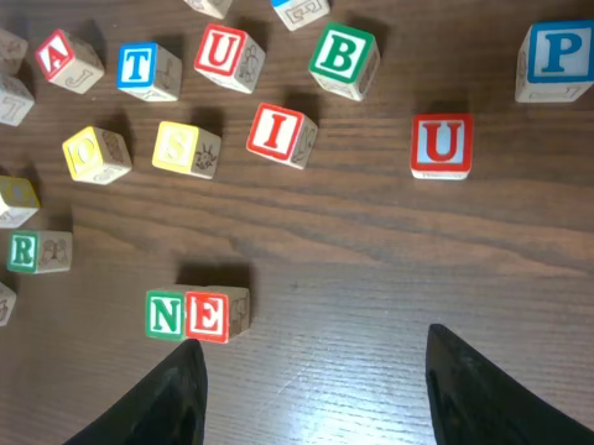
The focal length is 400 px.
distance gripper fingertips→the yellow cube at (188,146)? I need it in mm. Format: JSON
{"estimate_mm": 193}

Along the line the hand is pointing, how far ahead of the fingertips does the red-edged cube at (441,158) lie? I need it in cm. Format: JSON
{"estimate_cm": 13.0}

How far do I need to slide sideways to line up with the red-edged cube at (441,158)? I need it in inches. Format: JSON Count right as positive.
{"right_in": 2.8}

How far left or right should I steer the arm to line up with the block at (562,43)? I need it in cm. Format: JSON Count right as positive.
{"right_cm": 12.3}

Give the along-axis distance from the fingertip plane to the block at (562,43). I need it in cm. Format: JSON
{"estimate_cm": 13.8}

